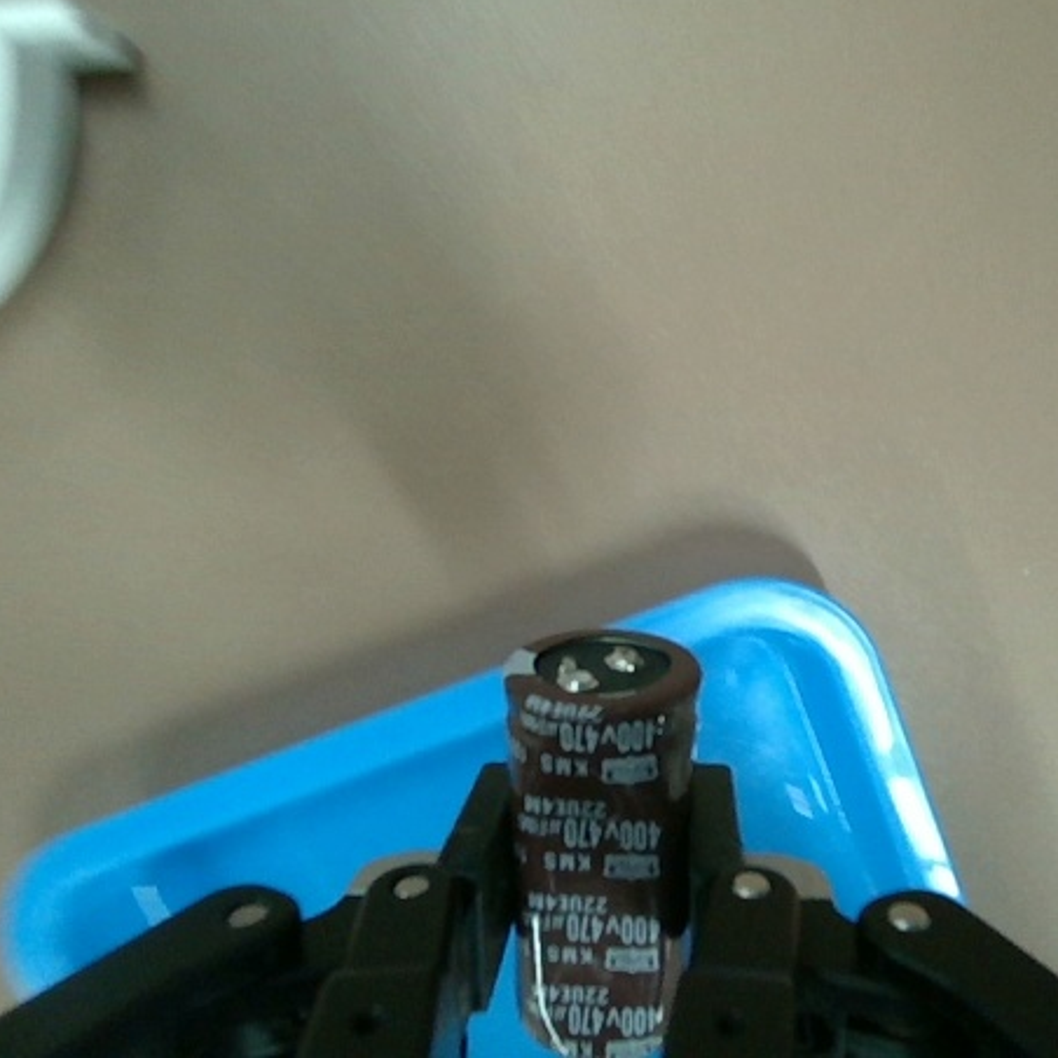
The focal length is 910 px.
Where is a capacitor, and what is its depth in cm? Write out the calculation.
Location: (598, 696)
Edge pixels: (516, 843), (686, 843)
Span in pixels = 686 − 516 = 170 px
True span ≈ 2.5 cm
Depth = focal length × true span ÷ span in pixels = 910 × 2.5 ÷ 170 = 13.4 cm
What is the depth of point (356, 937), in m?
0.11
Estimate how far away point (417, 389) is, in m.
0.26
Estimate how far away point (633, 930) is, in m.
0.13
